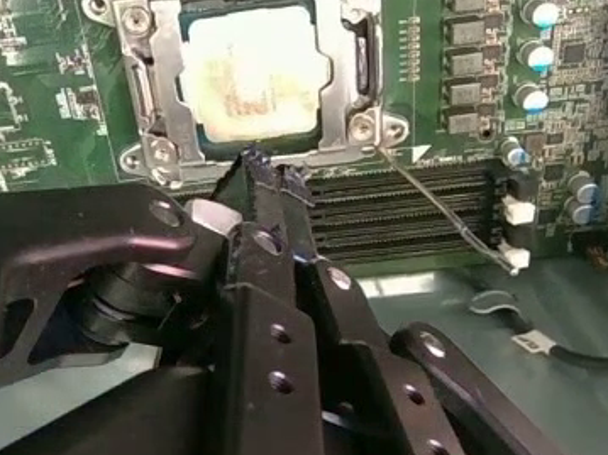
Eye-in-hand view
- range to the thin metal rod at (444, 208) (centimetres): 25.7
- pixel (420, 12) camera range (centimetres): 22.1
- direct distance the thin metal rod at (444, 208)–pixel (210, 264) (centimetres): 15.5
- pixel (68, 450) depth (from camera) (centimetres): 6.5
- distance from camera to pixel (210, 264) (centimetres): 11.8
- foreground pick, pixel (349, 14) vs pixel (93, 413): pixel (93, 413)
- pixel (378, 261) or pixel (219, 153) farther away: pixel (378, 261)
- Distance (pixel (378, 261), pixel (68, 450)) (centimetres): 21.3
